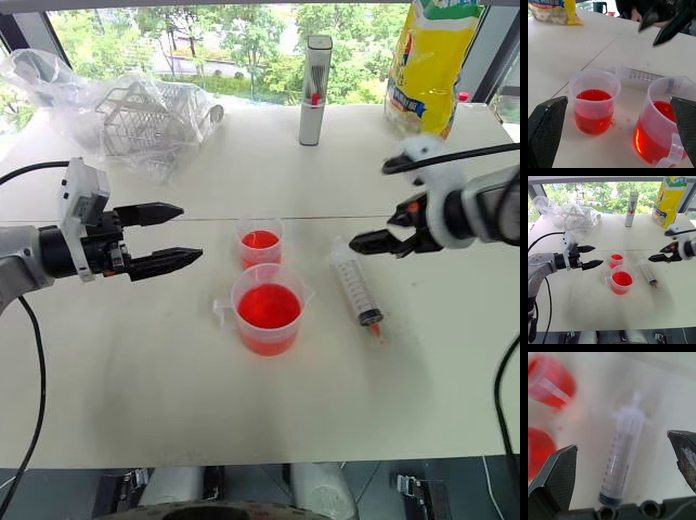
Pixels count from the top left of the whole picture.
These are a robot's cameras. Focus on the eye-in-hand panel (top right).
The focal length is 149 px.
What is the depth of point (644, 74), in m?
0.339
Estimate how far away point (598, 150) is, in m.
0.231
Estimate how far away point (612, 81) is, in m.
0.239
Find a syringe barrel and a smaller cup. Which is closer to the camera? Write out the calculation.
Syringe barrel: at (638, 77), depth ≈ 34.0 cm
Smaller cup: at (594, 101), depth ≈ 19.5 cm
Comparison: 19.5 < 34.0
Answer: smaller cup
